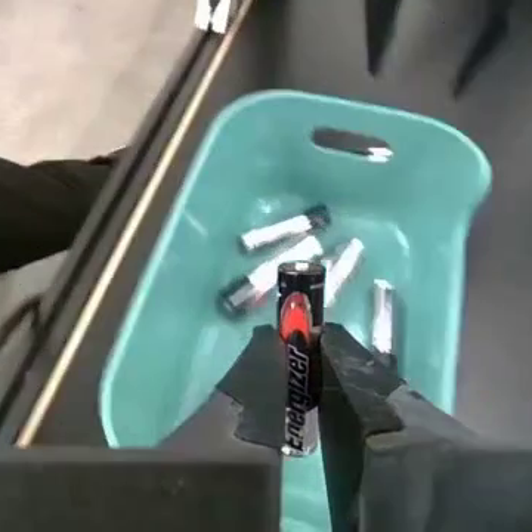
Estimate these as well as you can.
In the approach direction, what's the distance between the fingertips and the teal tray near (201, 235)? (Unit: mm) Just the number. 83
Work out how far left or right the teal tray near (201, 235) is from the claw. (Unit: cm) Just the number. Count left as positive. 2.5
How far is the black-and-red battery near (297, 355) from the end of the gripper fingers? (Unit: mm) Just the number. 18
